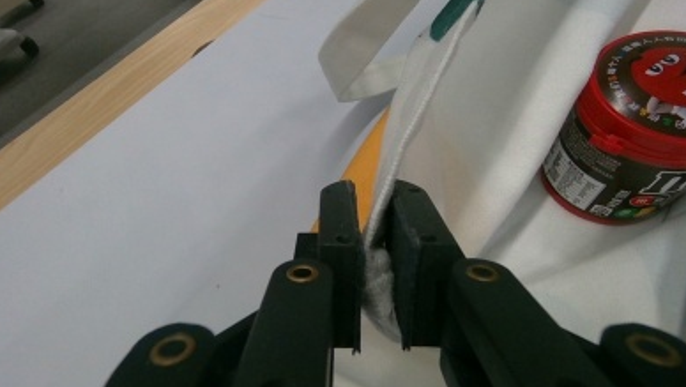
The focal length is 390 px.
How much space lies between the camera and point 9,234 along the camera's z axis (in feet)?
0.856

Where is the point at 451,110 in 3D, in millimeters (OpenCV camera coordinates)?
(47, -36, 169)

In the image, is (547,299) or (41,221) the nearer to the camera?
(547,299)

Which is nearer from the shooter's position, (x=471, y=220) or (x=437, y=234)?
(x=437, y=234)

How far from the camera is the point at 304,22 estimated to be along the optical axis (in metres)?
0.331

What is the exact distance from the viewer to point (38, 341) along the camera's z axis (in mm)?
218

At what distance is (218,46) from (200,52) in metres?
0.016

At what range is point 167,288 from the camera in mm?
224

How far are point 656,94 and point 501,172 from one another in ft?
0.218

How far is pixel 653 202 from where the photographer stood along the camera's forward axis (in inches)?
7.22

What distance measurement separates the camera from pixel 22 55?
56.57 inches

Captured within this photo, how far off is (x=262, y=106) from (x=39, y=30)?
1804 millimetres

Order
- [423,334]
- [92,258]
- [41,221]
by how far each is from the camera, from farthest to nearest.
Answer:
[41,221] > [92,258] > [423,334]

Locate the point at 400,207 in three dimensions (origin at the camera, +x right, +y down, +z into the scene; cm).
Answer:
(1.4, 0.3, 9.5)

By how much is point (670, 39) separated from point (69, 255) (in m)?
0.348

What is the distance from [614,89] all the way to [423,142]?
0.081 metres

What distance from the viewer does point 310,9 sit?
33.9cm

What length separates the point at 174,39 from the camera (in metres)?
0.380

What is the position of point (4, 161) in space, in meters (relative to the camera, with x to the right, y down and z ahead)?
(-0.297, -0.028, 0.325)

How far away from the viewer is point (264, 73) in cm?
30.6

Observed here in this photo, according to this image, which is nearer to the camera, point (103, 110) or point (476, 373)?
point (476, 373)

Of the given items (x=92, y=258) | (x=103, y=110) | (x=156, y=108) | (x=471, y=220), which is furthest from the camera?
(x=103, y=110)

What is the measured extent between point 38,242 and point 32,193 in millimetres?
47
